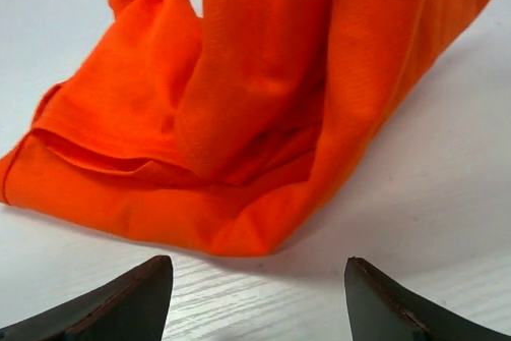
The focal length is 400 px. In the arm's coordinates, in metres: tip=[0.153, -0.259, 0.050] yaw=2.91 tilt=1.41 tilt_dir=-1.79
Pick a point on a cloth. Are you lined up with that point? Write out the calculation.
Cloth: pixel (199, 134)
Where the gripper would land if it went straight down: (266, 300)
Gap right in the image ≈ -0.024 m
Gap up in the image ≈ 0.056 m
Image right, in the arm's axes = (cos(yaw), sin(yaw)) = (cos(2.91), sin(2.91)) = (-0.973, 0.230)
Image up, in the arm's axes = (-sin(yaw), cos(yaw)) = (-0.230, -0.973)
Move = gap right × image right + gap up × image up = -0.024 × (-0.973, 0.230) + 0.056 × (-0.230, -0.973) = (0.010, -0.060) m
Target = tip + move = (0.153, -0.259) + (0.010, -0.060) = (0.163, -0.319) m
Length of the move = √(0.010² + (-0.060)²) = 0.061 m
Lined up (within 0.02 m)? 0.061 ≥ 0.02, so no
